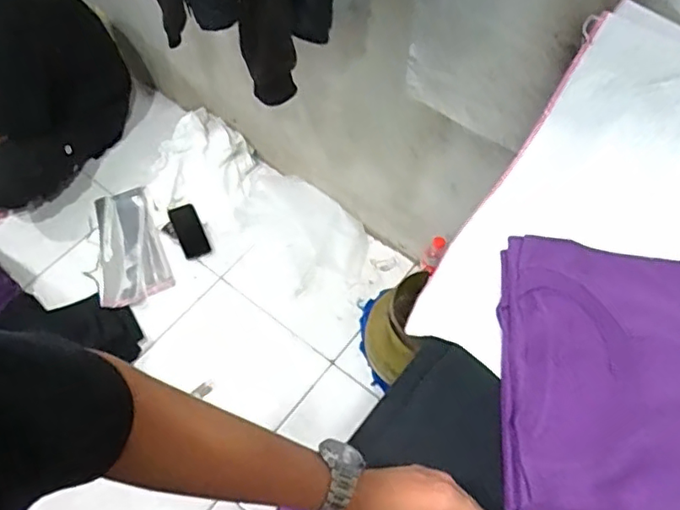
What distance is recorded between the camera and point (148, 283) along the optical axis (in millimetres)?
1575

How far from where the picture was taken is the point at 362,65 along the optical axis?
1.199 meters

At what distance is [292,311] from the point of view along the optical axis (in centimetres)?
156.6

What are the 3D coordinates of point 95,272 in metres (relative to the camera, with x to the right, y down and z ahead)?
(-0.651, 0.046, 1.583)

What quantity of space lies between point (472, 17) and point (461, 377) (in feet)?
2.156

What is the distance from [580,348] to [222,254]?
3.848ft

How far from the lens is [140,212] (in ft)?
5.452

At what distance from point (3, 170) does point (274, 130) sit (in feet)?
2.357

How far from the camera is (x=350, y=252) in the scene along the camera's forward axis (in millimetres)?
1661

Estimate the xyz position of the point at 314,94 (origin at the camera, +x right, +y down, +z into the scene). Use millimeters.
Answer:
(-60, -377, 1394)

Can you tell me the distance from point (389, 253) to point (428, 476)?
45.18 inches

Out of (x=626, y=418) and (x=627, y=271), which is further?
(x=627, y=271)

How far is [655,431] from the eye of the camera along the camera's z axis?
55.4cm

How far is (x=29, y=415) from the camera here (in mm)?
368

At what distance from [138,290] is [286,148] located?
55.9cm

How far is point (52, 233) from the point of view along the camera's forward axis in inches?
63.84

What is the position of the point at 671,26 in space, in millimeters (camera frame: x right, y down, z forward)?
(430, -297, 772)

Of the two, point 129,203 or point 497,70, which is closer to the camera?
point 497,70

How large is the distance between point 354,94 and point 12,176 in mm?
955

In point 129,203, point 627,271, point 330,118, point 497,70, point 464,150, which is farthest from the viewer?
point 129,203

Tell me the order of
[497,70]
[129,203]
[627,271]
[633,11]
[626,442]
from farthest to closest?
1. [129,203]
2. [497,70]
3. [633,11]
4. [627,271]
5. [626,442]

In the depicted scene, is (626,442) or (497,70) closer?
(626,442)

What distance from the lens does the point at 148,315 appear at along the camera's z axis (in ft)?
5.077
